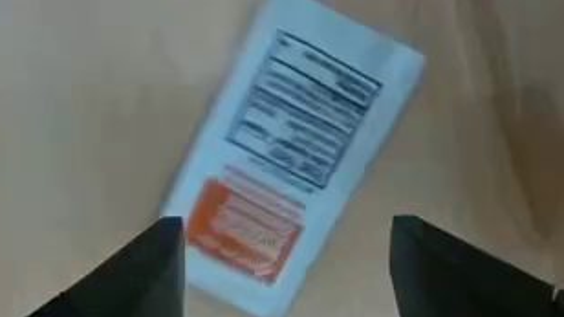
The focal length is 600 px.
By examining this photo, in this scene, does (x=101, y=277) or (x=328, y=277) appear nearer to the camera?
(x=101, y=277)

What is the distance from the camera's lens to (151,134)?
116mm

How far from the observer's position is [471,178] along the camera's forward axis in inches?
4.50

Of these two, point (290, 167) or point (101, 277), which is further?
point (290, 167)

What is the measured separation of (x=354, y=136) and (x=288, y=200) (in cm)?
1.8

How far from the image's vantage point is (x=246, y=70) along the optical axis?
4.43 inches

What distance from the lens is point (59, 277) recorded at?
0.124m

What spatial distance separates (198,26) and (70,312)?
0.202 ft

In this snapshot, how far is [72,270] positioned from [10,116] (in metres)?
0.035

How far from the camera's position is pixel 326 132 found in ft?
0.374

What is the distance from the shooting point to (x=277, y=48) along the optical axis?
0.111 meters

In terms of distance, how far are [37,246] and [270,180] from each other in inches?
2.03

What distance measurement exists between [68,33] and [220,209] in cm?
4.6

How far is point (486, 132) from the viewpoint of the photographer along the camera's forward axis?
0.368 ft

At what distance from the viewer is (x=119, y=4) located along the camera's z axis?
0.111 meters

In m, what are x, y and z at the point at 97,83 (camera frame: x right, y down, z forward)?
(-0.036, -0.015, 0.115)

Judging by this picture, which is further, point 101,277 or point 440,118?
point 440,118

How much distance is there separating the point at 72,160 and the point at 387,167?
6.3 cm

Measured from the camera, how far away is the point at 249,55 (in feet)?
0.367

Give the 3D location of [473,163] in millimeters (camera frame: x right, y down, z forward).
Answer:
(36, 1, 114)

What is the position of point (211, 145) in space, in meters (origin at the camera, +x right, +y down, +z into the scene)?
(-0.014, -0.003, 0.116)
